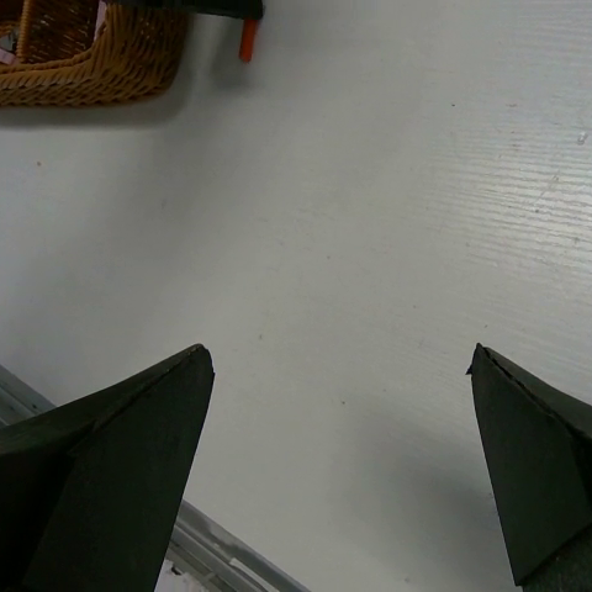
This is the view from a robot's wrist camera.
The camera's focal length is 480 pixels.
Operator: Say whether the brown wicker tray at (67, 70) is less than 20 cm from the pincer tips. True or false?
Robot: false
